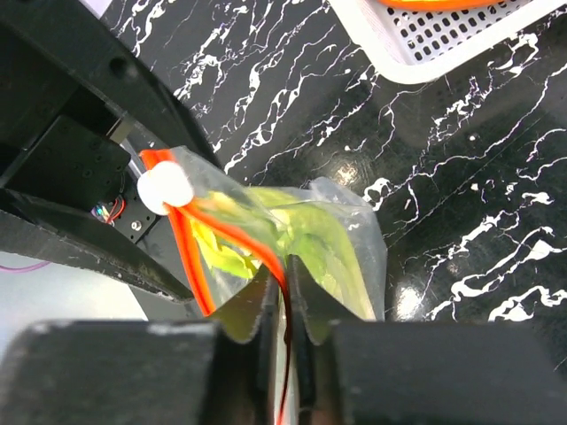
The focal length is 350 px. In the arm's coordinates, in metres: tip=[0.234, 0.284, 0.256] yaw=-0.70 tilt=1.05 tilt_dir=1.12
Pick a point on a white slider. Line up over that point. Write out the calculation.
White slider: pixel (175, 186)
Going straight down, the gripper lands at: (372, 259)
Gap right in the image ≈ -0.017 m
Gap up in the image ≈ 0.025 m
Image right, in the arm's axes = (cos(yaw), sin(yaw)) = (cos(-0.70), sin(-0.70)) = (0.765, -0.644)
Image up, in the arm's axes = (-sin(yaw), cos(yaw)) = (0.644, 0.765)
Move = gap right × image right + gap up × image up = -0.017 × (0.765, -0.644) + 0.025 × (0.644, 0.765) = (0.003, 0.030) m
New position = tip + move = (0.234, 0.284) + (0.003, 0.030) = (0.237, 0.314) m
Distance to move = √(0.003² + 0.030²) = 0.030 m
Lined up before moving (within 0.02 m)? 0.030 ≥ 0.02, so no
